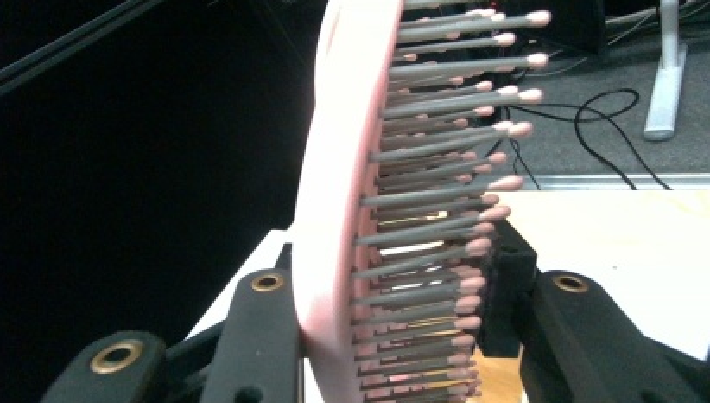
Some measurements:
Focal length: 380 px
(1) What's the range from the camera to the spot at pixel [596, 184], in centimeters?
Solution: 107 cm, roughly.
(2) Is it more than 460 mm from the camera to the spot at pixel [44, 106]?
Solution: yep
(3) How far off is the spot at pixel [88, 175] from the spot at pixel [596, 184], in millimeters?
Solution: The distance is about 1346 mm.
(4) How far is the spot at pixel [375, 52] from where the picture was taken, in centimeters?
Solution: The camera is 6 cm from the spot at pixel [375, 52].
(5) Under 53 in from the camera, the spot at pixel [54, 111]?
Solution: yep
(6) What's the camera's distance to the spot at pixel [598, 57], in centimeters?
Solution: About 149 cm.
